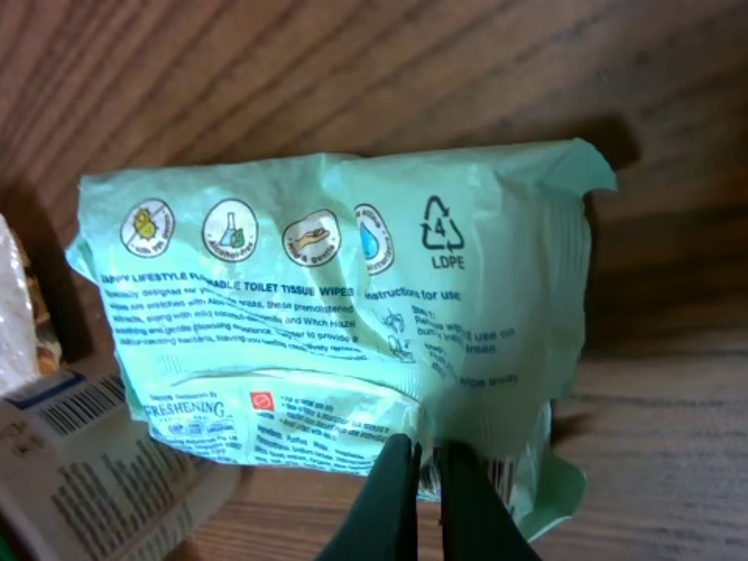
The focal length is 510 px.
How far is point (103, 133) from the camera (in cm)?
14.7
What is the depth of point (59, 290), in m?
0.192
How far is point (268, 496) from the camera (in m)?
0.176
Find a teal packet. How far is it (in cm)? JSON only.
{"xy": [342, 290], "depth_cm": 9.6}
